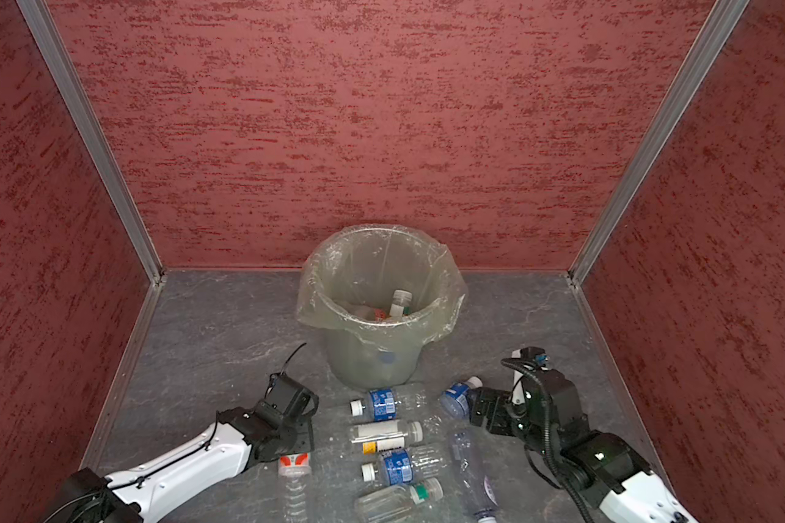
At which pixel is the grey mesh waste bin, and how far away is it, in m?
(378, 295), 1.021 m
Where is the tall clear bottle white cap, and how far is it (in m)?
(479, 475), 0.885 m
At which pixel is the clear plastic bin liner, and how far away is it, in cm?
(387, 288), 101.0 cm
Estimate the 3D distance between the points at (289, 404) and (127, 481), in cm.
26.8
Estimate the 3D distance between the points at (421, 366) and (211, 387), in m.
0.489
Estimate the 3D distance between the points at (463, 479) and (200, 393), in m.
0.593
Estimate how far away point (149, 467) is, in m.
0.496
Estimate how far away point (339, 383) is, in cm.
101.6
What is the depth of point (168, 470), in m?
0.500
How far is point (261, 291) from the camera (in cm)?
121.0
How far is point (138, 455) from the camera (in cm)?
91.5
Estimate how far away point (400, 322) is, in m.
0.766
